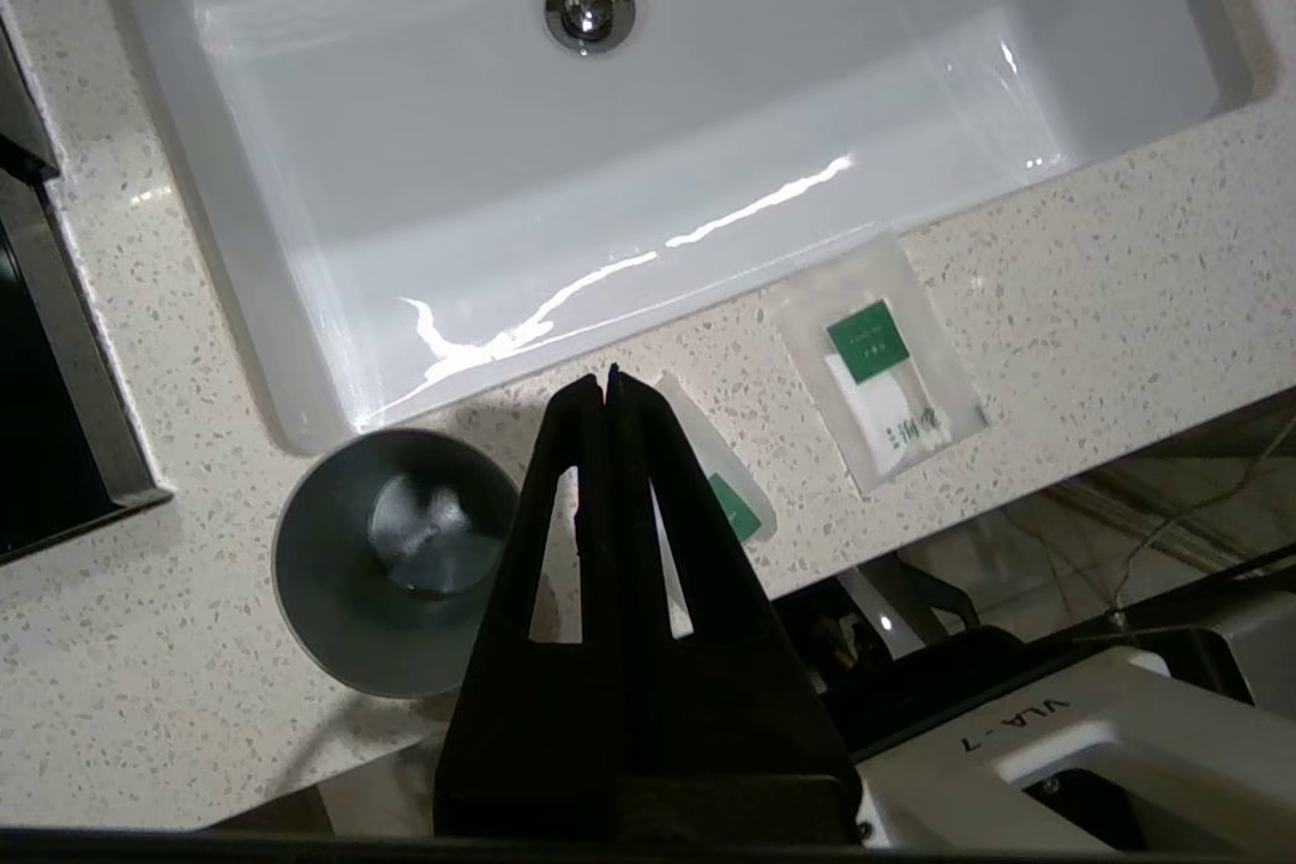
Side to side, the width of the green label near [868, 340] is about 27 mm.
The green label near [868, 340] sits 339 mm from the camera.
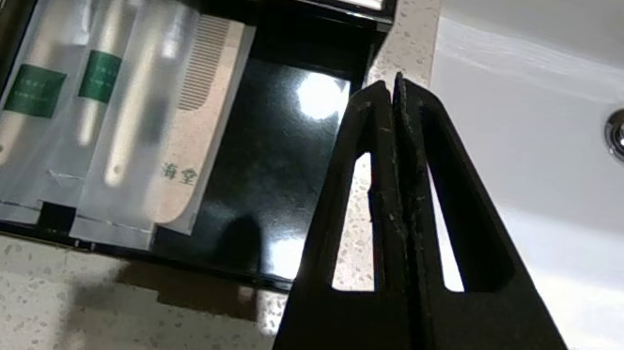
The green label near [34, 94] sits 340 mm from the camera.
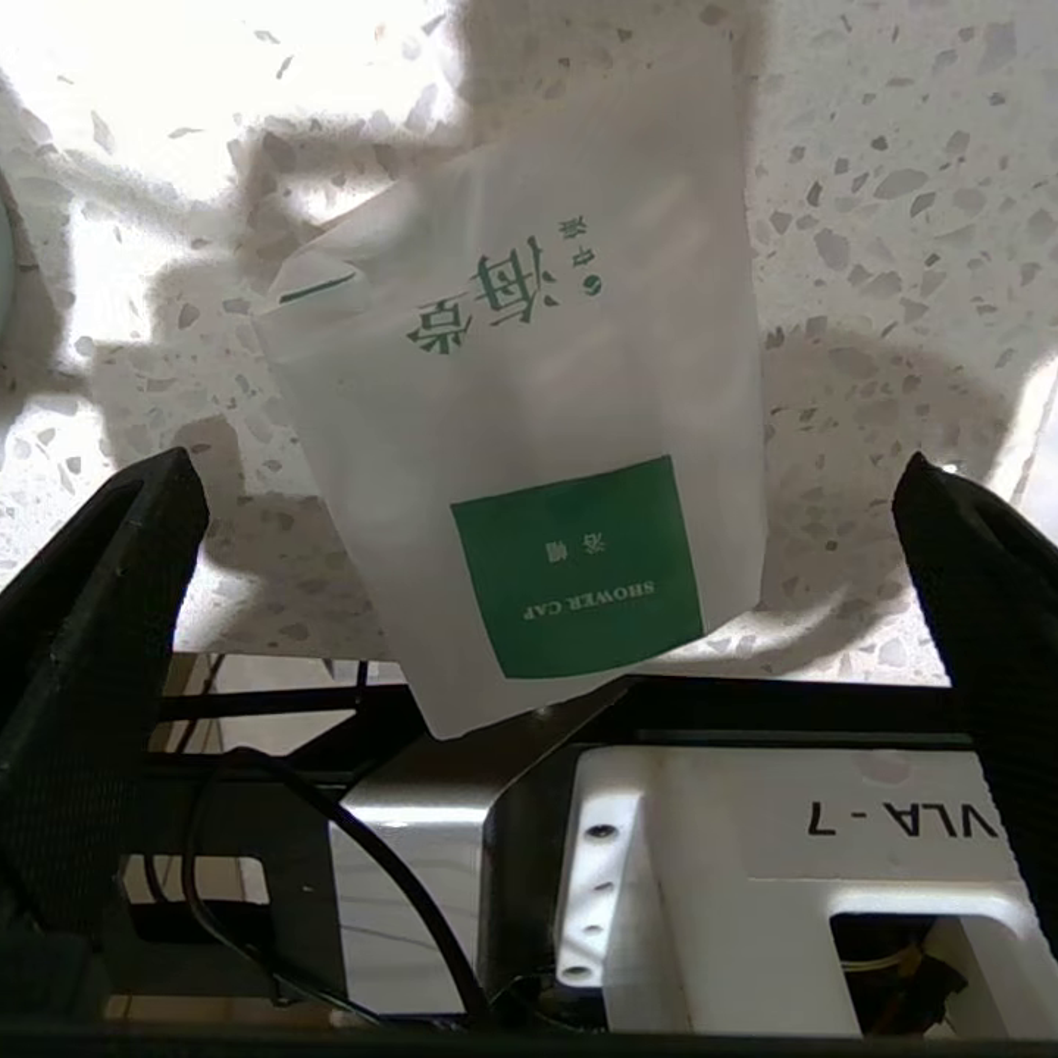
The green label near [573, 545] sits 128 mm from the camera.
